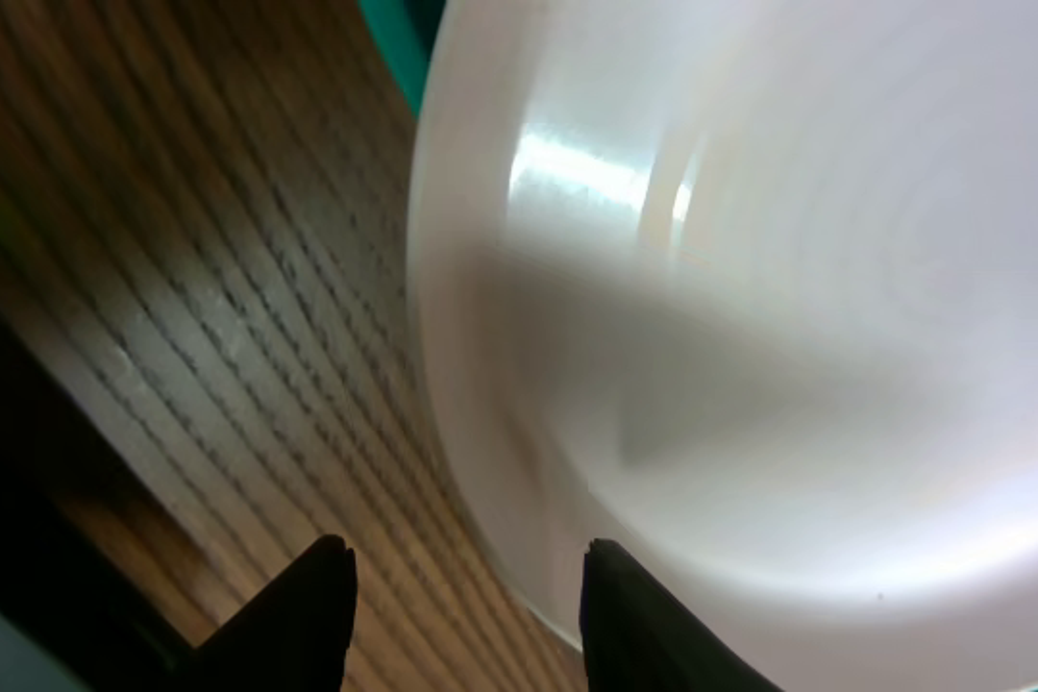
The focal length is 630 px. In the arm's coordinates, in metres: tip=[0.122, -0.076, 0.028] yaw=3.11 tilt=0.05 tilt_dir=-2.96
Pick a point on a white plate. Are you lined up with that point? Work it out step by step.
White plate: at (744, 204)
Where the gripper would land: (455, 428)
Offset right in the image ≈ 0.043 m
Offset up in the image ≈ 0.050 m
Image right, in the arm's axes = (cos(yaw), sin(yaw)) = (cos(3.11), sin(3.11)) = (-1.000, 0.032)
Image up, in the arm's axes = (-sin(yaw), cos(yaw)) = (-0.032, -1.000)
Move = offset right * image right + offset up * image up = 0.043 * (-1.000, 0.032) + 0.050 * (-0.032, -1.000) = (-0.045, -0.049) m
Goal = tip + move = (0.122, -0.076) + (-0.045, -0.049) = (0.077, -0.125) m
Length of the move = sqrt((-0.045)^2 + (-0.049)^2) = 0.067 m
Lined up (within 0.02 m)? 0.067 >= 0.02, so no
